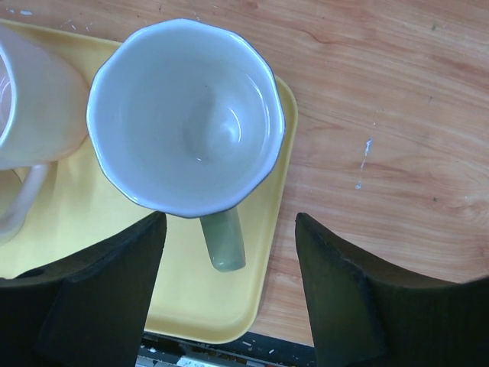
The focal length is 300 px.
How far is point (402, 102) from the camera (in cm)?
23.5
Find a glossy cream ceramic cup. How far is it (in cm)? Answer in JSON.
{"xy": [186, 116], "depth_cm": 16.8}
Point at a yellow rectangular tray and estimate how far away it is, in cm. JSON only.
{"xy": [201, 303], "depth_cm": 25.1}
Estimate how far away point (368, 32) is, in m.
0.23
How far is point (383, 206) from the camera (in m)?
0.24
